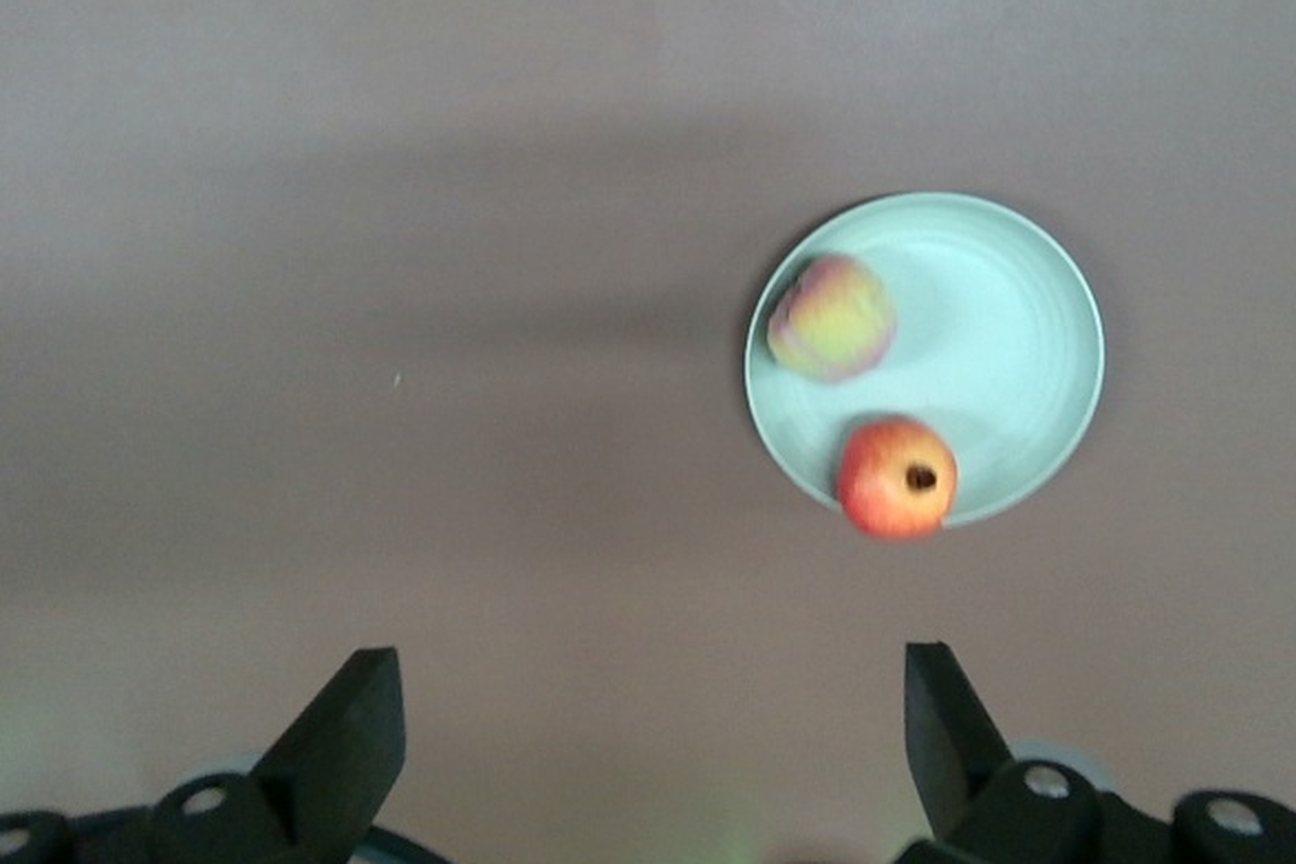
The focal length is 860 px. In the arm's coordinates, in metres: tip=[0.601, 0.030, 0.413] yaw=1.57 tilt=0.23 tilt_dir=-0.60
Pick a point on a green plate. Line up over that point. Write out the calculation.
Green plate: at (1017, 344)
Going straight down, the gripper lands at: (771, 248)
Gap right in the image ≈ 0.158 m
Gap up in the image ≈ -0.059 m
Image right, in the arm's axes = (cos(yaw), sin(yaw)) = (cos(1.57), sin(1.57)) = (0.001, 1.000)
Image up, in the arm's axes = (-sin(yaw), cos(yaw)) = (-1.000, 0.001)
Move = gap right × image right + gap up × image up = 0.158 × (0.001, 1.000) + (-0.059) × (-1.000, 0.001) = (0.059, 0.158) m
Target = tip + move = (0.601, 0.030) + (0.059, 0.158) = (0.660, 0.188) m
Length of the move = √(0.059² + 0.158²) = 0.169 m
Lined up already (within 0.02 m)? 0.169 ≥ 0.02, so no
